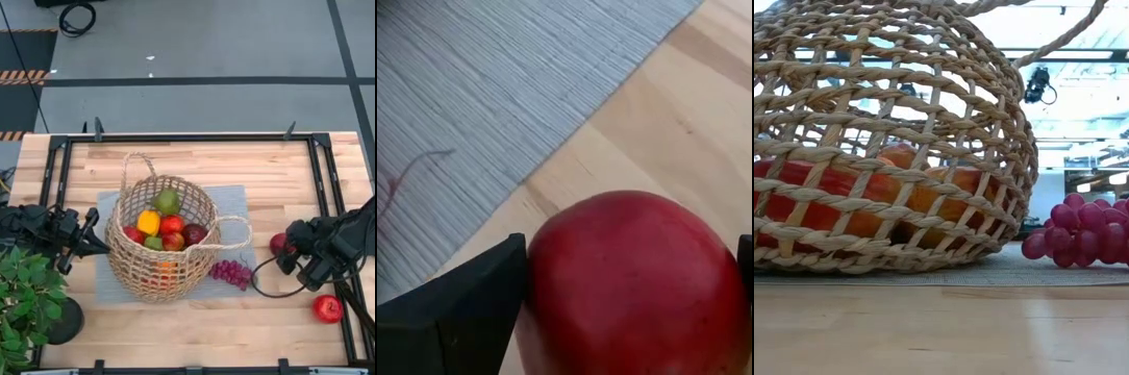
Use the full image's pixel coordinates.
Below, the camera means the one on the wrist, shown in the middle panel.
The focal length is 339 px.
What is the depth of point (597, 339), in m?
0.08
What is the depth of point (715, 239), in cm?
10.1
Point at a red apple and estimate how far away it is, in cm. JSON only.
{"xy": [635, 282], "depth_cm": 8.7}
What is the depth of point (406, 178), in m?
0.18
